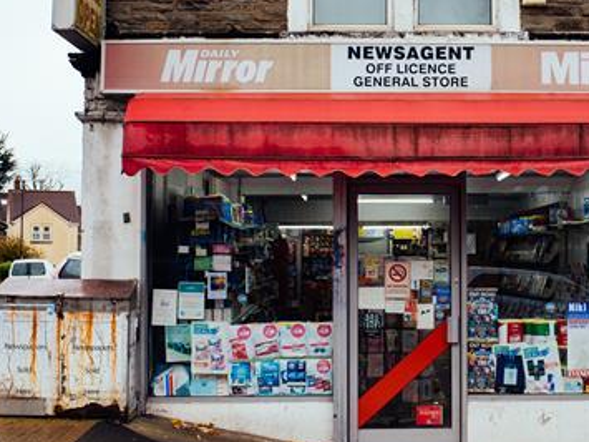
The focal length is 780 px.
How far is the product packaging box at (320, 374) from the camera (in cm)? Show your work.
Endpoints: (319, 358), (319, 394)
Real size ≈ 32.6 cm
Size in pixels = 394 - 358 = 36 px
Depth = focal length * real size / size in pixels = 780 * 32.6 / 36 = 706.3 cm
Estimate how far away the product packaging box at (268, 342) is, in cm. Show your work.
Endpoints: (266, 323), (266, 358)
Real size ≈ 31.9 cm
Size in pixels = 358 - 323 = 35 px
Depth = focal length * real size / size in pixels = 780 * 31.9 / 35 = 710.9 cm
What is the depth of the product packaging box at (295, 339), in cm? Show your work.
Endpoints: (293, 322), (293, 357)
Real size ≈ 31.9 cm
Size in pixels = 357 - 322 = 35 px
Depth = focal length * real size / size in pixels = 780 * 31.9 / 35 = 710.9 cm
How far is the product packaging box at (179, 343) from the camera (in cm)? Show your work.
Endpoints: (178, 324), (178, 362)
Real size ≈ 34.9 cm
Size in pixels = 362 - 324 = 38 px
Depth = focal length * real size / size in pixels = 780 * 34.9 / 38 = 716.4 cm
